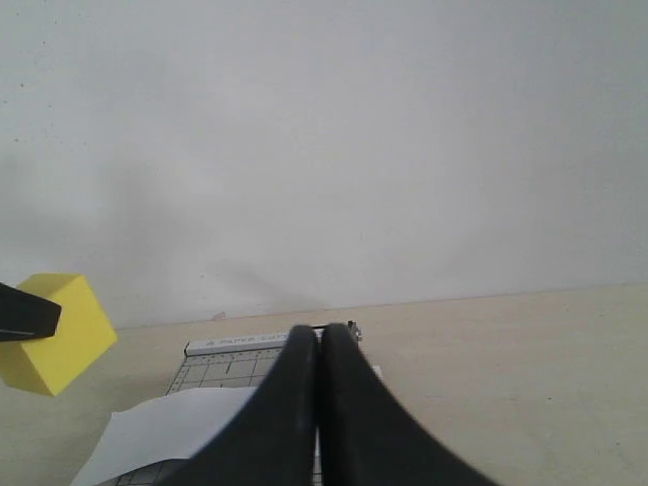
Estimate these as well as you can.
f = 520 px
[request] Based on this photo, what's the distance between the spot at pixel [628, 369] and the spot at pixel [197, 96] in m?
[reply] roughly 0.555 meters
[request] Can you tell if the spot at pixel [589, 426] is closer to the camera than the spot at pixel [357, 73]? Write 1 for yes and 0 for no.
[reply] 1
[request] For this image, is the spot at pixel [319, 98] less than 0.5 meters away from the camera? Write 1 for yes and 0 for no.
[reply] 0
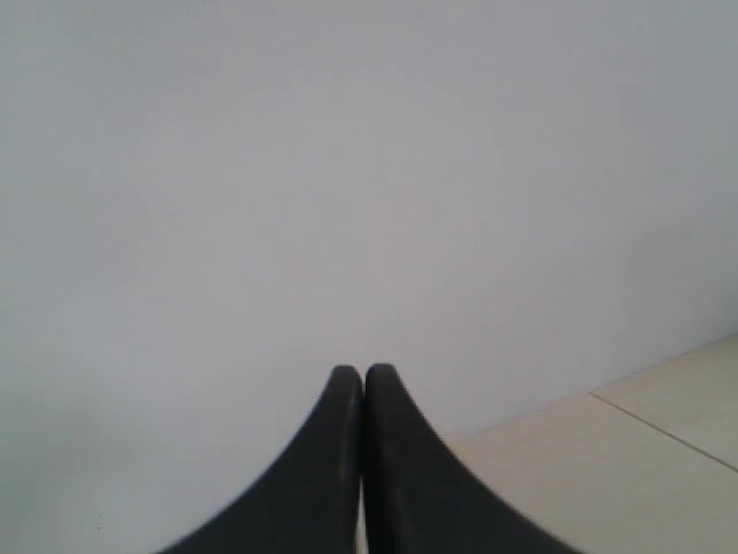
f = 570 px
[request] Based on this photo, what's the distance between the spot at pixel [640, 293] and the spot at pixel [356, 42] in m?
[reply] roughly 0.476 meters
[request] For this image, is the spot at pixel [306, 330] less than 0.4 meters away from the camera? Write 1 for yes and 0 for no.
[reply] 0
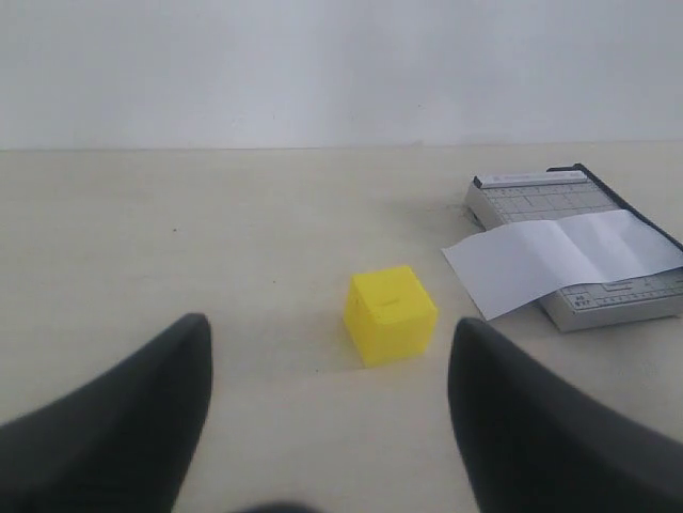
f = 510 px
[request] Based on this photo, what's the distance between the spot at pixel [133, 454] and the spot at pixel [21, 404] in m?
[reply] roughly 0.411 meters
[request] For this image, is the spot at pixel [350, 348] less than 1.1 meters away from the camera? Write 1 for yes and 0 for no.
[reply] 1
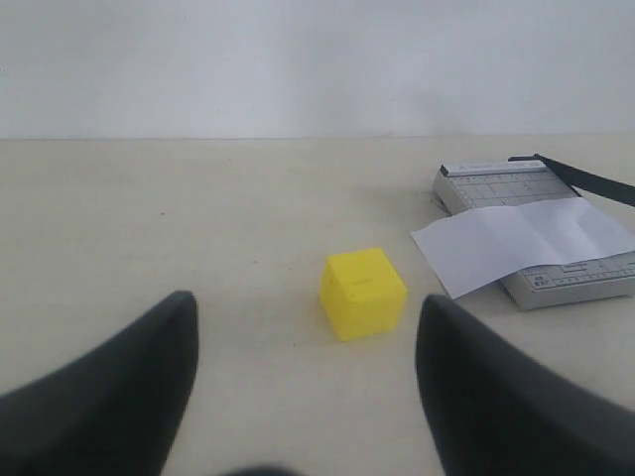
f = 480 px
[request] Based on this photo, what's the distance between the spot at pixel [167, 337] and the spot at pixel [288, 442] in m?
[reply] roughly 0.342 meters
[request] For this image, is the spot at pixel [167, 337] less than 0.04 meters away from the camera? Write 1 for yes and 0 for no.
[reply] 0
